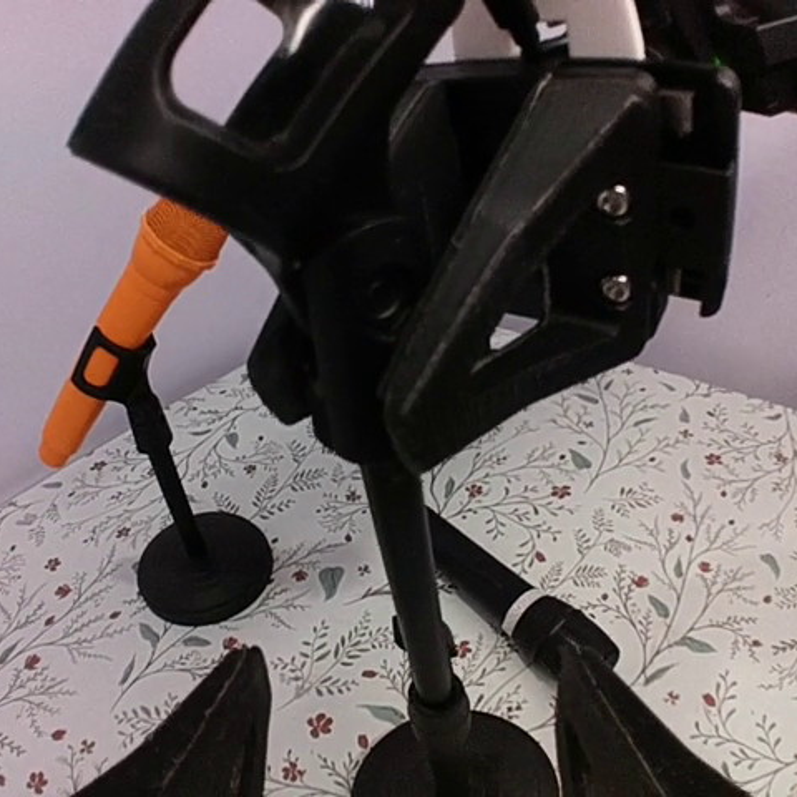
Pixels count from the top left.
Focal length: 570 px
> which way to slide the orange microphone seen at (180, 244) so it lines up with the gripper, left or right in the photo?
right
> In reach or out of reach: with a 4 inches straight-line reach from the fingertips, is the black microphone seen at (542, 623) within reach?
no
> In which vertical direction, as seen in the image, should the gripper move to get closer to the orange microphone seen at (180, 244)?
up
